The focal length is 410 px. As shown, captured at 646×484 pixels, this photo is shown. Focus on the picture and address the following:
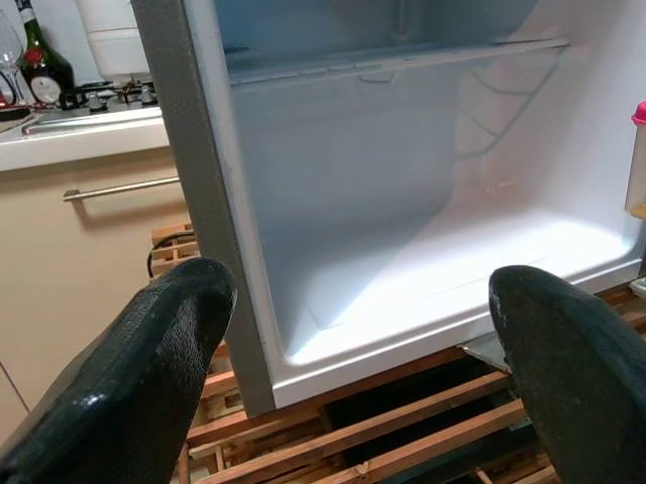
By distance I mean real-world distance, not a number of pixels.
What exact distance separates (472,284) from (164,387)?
0.332 metres

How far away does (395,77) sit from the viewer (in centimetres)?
43.9

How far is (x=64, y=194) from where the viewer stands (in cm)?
60.5

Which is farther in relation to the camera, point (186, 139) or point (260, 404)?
point (260, 404)

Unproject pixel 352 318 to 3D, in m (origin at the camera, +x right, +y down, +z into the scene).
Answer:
(0.021, 0.064, 0.345)

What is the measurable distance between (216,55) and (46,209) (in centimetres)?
54.9

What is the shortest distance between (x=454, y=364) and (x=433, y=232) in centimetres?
14.6

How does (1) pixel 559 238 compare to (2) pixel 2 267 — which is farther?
(2) pixel 2 267

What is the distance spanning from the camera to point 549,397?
0.254ft

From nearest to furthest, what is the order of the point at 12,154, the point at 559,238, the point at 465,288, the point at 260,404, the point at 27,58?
the point at 260,404, the point at 465,288, the point at 559,238, the point at 12,154, the point at 27,58

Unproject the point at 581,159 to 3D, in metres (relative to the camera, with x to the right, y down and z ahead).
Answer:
(0.255, -0.082, 0.410)

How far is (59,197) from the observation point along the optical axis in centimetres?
60.4

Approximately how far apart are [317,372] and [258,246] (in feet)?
0.369

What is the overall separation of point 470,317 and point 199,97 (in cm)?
24.7

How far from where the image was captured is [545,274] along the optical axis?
3.38 inches

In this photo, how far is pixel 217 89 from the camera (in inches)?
7.97

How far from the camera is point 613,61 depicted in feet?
1.172

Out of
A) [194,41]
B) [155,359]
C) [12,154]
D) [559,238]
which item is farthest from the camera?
[12,154]

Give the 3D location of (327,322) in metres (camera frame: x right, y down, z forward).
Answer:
(0.000, 0.068, 0.346)

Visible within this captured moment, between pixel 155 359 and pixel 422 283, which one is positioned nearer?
pixel 155 359

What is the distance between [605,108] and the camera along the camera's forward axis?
1.229 ft

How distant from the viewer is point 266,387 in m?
0.290

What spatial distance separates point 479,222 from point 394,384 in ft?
0.685
